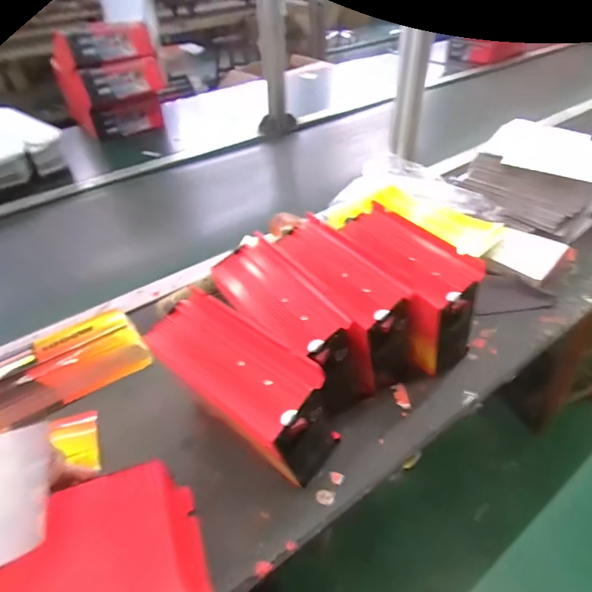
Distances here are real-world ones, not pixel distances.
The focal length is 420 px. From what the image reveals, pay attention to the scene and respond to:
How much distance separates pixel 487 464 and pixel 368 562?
397 millimetres

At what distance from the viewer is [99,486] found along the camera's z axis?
0.359 metres

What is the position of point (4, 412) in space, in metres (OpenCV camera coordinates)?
(-0.314, 0.126, 0.457)

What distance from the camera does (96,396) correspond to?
51.5 centimetres

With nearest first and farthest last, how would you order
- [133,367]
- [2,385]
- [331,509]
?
[331,509], [2,385], [133,367]

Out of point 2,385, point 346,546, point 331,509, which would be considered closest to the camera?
point 331,509

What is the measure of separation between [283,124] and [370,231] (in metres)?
0.643

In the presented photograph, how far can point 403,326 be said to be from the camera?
0.438m

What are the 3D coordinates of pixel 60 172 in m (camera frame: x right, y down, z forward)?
(-0.497, -0.260, 0.893)

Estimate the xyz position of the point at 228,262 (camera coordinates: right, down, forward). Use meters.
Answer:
(-0.074, -0.036, 0.465)

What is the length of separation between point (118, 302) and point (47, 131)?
977 mm

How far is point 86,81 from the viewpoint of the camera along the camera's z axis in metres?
0.950

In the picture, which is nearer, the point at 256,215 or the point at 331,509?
the point at 331,509

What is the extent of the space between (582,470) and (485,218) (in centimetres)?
86.7

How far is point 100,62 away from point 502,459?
52.86 inches

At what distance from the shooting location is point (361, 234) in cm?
50.5

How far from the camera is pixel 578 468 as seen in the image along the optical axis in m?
1.128

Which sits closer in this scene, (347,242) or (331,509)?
(331,509)

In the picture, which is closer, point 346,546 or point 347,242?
point 347,242

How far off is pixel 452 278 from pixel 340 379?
0.510 ft

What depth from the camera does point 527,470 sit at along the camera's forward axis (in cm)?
108.9

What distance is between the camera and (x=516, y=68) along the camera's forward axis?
1.442m

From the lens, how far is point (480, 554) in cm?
96.7
